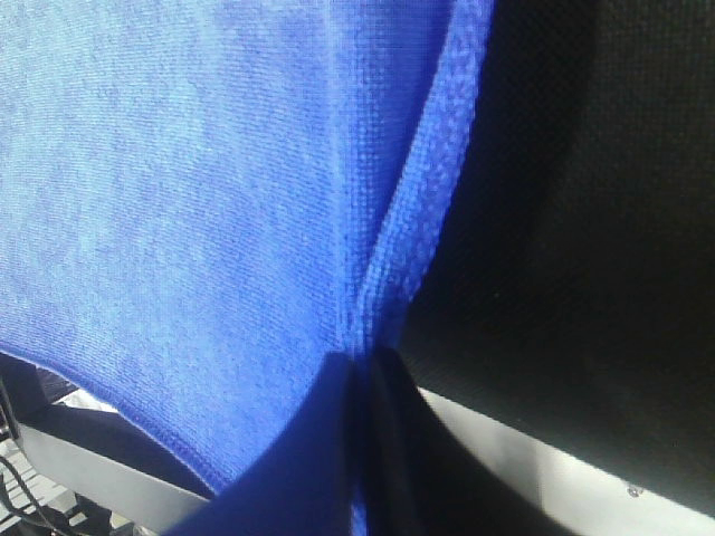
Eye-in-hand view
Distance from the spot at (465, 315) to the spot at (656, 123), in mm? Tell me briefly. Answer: Close to 69 mm.
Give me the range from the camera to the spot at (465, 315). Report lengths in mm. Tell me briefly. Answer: I'd estimate 155 mm.
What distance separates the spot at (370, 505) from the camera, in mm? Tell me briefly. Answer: About 103 mm from the camera.
